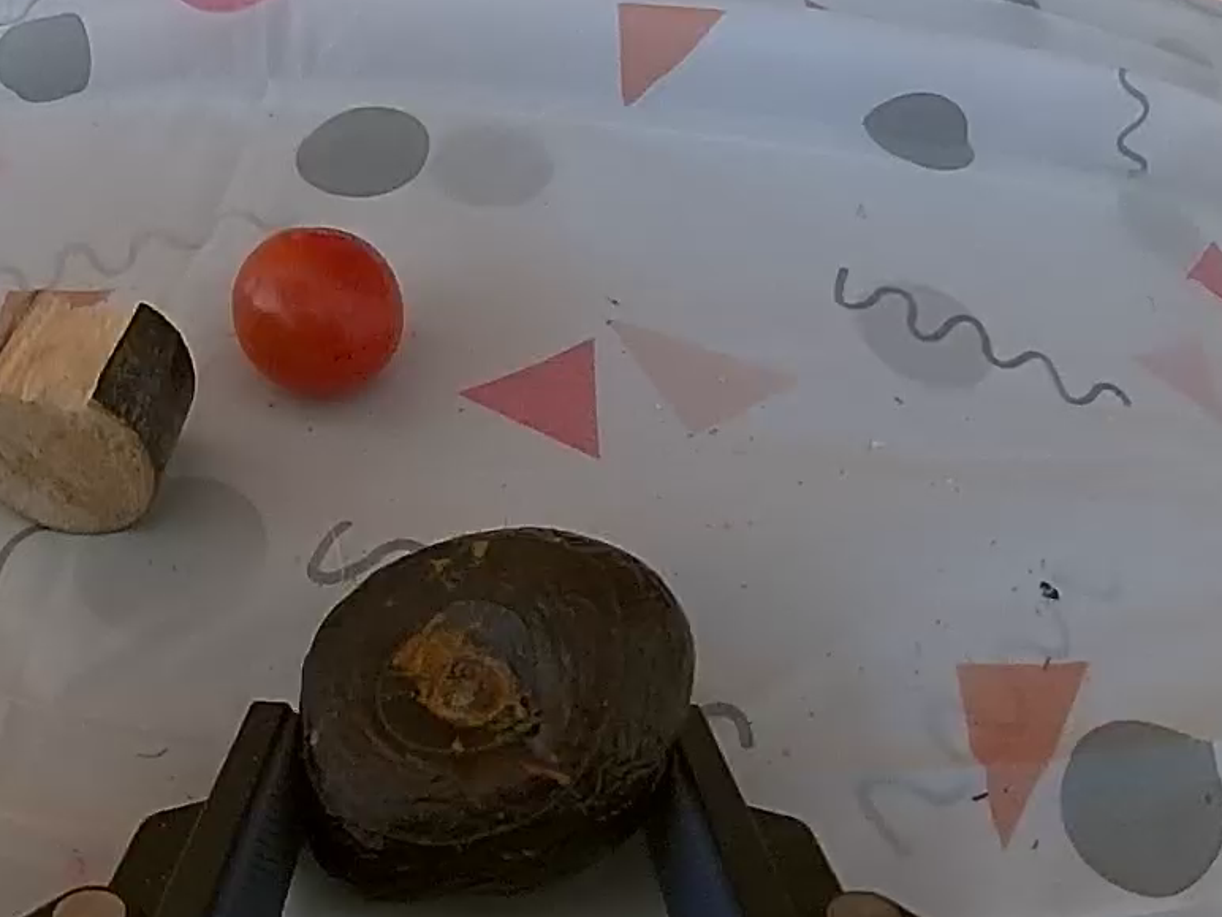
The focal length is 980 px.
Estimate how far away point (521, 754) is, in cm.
9.9
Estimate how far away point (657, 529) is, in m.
0.150
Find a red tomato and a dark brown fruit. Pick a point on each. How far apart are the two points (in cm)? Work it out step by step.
Red tomato: at (317, 312), depth ≈ 15.7 cm
Dark brown fruit: at (496, 708), depth ≈ 10.3 cm
Offset in the image plane ≈ 5.8 cm
Depth offset = 15.7 - 10.3 = 5.4 cm
Straight-line distance = √(offset in the image plane² + depth offset²) = √(5.8² + 5.4²) = 7.9 cm
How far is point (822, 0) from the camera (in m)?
0.278
